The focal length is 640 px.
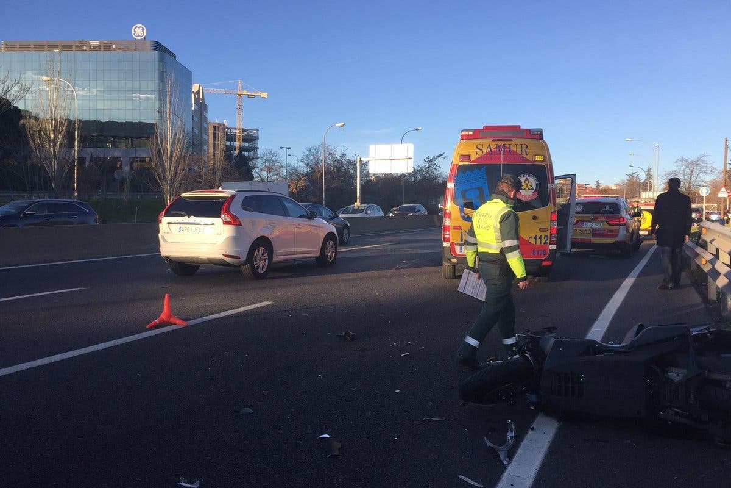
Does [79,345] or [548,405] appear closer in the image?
[548,405]

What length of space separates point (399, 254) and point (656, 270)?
21.7ft

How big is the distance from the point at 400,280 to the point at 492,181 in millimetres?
2556

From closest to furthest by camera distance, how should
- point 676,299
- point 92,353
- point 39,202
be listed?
point 92,353, point 676,299, point 39,202

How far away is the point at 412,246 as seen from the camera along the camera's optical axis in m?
21.4

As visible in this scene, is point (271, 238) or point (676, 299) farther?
point (271, 238)

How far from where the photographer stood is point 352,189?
68.9 meters

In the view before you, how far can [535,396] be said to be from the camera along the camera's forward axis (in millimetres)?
4699

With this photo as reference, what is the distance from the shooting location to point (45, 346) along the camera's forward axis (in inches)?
262

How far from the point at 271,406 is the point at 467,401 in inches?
58.2

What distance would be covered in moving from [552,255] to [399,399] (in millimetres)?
6739

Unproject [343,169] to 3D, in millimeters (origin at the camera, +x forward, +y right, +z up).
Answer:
(70000, -2415, 8105)

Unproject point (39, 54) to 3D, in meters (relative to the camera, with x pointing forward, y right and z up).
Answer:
(79.50, -40.16, 23.33)

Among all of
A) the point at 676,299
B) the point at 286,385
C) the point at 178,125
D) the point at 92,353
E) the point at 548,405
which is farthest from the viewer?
the point at 178,125

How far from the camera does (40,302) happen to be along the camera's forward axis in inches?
370

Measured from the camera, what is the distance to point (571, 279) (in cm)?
1268

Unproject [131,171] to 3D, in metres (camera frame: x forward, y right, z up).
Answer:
(73.75, -26.73, 8.26)

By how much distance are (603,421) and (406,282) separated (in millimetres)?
7462

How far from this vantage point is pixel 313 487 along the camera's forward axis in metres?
3.57

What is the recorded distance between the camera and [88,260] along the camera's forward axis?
16.2 m

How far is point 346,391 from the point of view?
5258 millimetres

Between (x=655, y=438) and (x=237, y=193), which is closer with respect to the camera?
(x=655, y=438)

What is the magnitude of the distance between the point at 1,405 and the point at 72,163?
113ft
